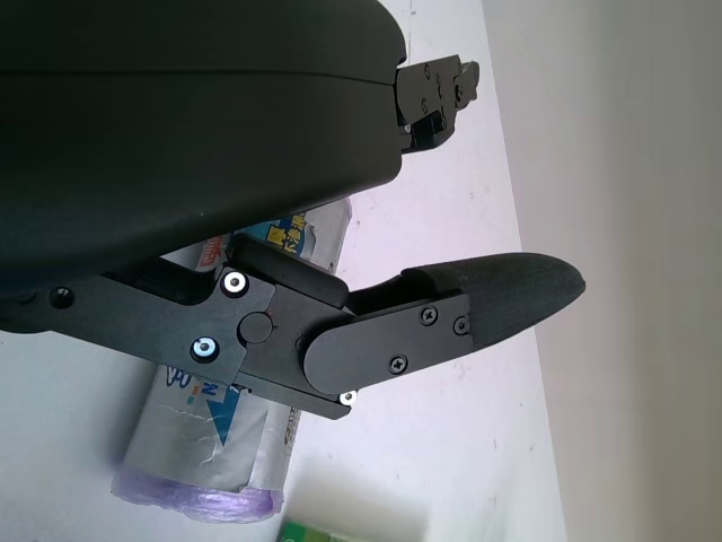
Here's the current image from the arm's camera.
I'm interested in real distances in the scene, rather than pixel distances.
what is distance between the spot at (296,514) and the spot at (130,413)
Reply in plain English.
The estimated distance from the spot at (130,413) to the spot at (296,514) is 7.2 centimeters.
how far between the roll @ (231,446) and the spot at (68,409)
Reply in plain English. If it isn't there, say N/A.
In the real scene, the roll @ (231,446) and the spot at (68,409) are separated by 4.0 centimeters, point to point.
So how far away from us is the spot at (307,481) in this picture? Reply in plain English.
The distance from the camera to the spot at (307,481) is 15.9 centimeters.
